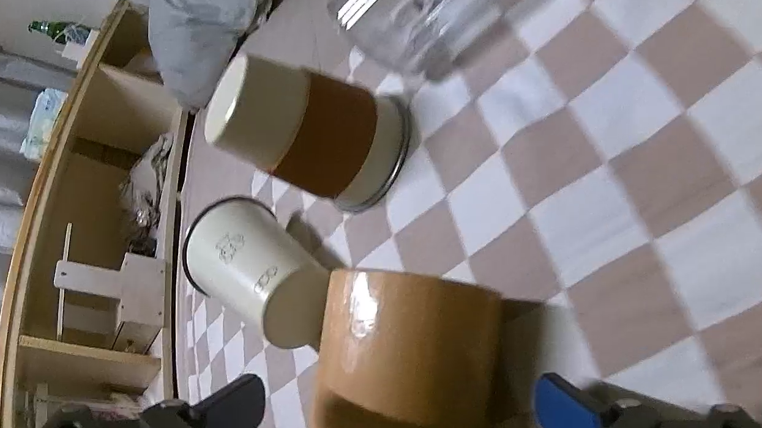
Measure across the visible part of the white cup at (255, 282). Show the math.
Actual size ≈ 5.9 cm
Edges: (236, 310), (290, 236)
Size in the image = √((290 - 236)² + (310 - 236)²) = 92 px
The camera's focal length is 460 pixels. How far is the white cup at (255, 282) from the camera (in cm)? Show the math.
Depth = focal length × actual size / size in the image = 460 × 5.9 / 92 = 29.5 cm
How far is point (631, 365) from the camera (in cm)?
14.7
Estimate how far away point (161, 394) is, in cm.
63.3
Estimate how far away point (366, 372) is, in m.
0.147
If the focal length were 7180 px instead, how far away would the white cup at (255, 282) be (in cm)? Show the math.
Depth = focal length × actual size / size in the image = 7180 × 5.9 / 92 = 460.5 cm
